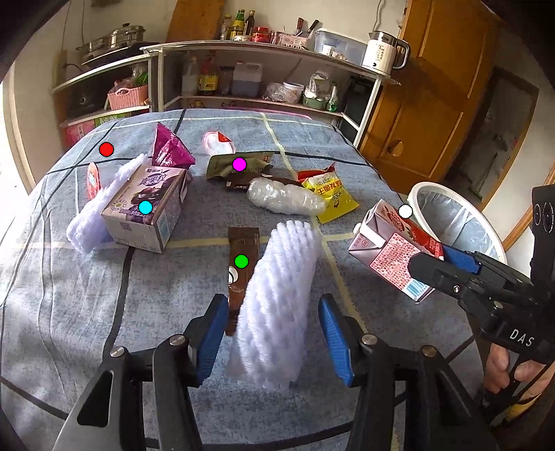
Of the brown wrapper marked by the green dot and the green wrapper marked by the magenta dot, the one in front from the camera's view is the brown wrapper.
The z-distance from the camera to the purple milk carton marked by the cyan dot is 132 mm.
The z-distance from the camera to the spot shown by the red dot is 246 mm.
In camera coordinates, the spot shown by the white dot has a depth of 250 mm.
